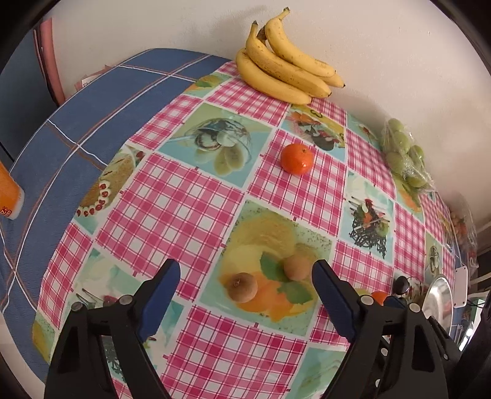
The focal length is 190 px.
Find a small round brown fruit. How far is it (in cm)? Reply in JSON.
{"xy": [241, 287], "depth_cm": 14.4}
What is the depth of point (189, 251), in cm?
16.8
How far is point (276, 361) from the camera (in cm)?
13.9
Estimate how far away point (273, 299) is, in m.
0.166
